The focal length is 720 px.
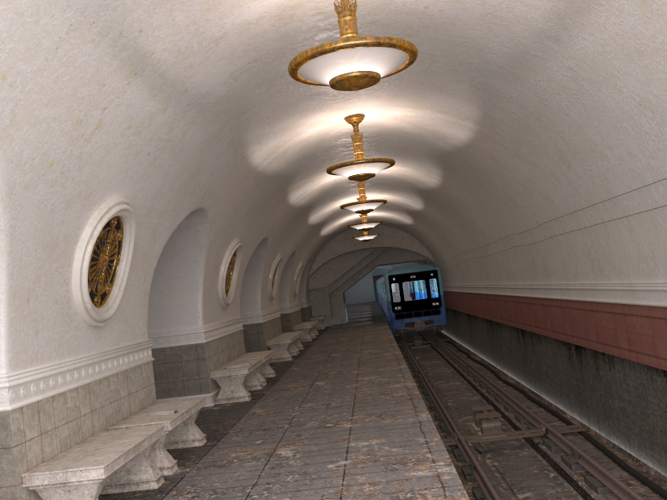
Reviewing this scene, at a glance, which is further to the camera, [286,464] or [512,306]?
[512,306]

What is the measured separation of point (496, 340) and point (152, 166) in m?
13.2

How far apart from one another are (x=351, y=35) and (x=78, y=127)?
7.13 feet

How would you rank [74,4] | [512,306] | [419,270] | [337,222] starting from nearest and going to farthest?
[74,4] → [512,306] → [337,222] → [419,270]

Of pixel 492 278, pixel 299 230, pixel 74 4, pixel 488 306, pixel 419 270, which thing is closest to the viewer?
pixel 74 4

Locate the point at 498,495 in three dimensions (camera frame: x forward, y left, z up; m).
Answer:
(8.00, -1.84, -2.73)

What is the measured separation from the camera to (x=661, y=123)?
19.7 ft

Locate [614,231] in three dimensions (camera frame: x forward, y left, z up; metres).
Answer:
(8.29, -3.24, 0.22)

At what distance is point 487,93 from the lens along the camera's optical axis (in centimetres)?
834

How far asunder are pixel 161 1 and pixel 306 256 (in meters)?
20.8

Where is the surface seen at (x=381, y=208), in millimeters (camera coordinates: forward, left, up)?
(23065, -1558, 1339)

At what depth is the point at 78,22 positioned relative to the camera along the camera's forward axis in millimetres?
4439

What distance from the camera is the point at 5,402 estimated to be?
5.03 meters

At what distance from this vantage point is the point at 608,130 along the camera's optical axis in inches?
274

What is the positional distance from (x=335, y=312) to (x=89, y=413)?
25.6 m

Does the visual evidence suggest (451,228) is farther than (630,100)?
Yes

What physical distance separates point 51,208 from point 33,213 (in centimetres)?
26

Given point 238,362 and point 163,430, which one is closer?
point 163,430

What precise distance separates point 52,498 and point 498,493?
495cm

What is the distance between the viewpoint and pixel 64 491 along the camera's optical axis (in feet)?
16.7

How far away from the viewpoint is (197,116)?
7.22m

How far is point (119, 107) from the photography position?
5713 millimetres

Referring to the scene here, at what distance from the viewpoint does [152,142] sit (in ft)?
22.1
